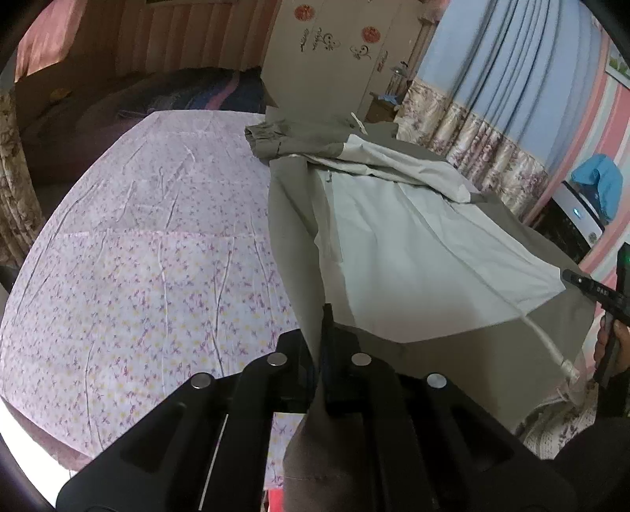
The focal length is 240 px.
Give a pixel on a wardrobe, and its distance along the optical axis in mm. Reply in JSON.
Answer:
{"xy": [335, 59], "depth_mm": 2022}

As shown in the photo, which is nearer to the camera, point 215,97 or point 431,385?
point 431,385

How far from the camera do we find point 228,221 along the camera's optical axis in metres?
0.269

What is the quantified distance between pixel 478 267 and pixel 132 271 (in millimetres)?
369

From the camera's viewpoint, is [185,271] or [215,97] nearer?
[185,271]

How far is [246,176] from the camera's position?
1.126ft

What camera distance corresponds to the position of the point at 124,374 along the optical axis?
126 millimetres

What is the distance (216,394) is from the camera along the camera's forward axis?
6.3cm

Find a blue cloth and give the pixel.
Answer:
(598, 177)

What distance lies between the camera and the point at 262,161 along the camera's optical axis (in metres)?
0.386

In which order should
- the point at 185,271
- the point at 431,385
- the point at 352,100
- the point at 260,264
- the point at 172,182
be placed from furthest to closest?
1. the point at 352,100
2. the point at 172,182
3. the point at 260,264
4. the point at 185,271
5. the point at 431,385

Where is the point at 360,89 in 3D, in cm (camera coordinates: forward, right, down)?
(233.3, 52.3, -188.5)

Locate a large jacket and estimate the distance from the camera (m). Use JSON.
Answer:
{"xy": [393, 244], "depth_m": 0.236}

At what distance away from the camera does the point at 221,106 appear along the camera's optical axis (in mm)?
1129

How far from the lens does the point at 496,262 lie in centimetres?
25.0

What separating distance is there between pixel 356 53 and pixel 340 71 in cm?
30.8

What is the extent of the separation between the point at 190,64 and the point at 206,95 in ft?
6.107

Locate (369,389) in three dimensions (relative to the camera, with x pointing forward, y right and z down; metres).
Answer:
(0.063, 0.016, 0.041)

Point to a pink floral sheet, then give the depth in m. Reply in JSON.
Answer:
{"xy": [138, 256], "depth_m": 0.200}

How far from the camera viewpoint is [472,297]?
0.654 ft

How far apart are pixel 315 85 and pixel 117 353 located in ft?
9.393
